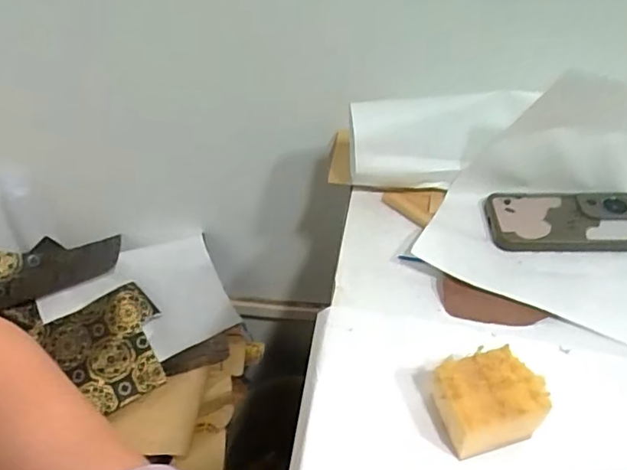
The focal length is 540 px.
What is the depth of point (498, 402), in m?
0.361
